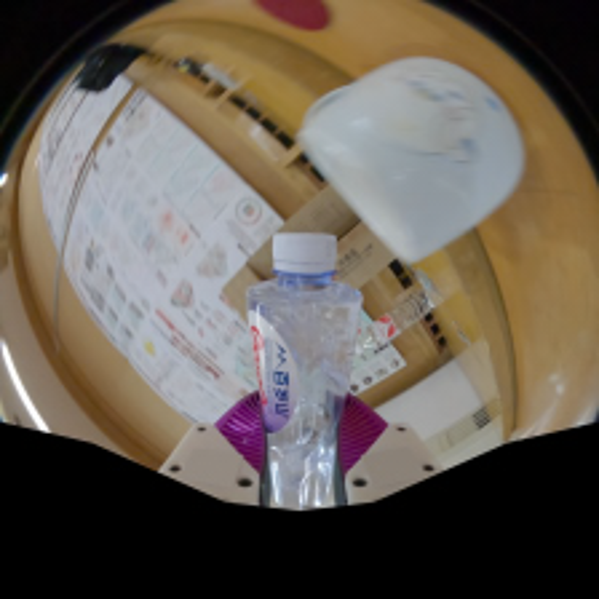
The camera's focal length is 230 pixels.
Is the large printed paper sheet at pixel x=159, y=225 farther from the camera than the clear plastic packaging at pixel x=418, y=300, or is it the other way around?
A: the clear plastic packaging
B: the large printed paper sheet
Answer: B
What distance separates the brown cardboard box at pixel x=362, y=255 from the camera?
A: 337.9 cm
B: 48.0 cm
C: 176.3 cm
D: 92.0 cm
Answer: B
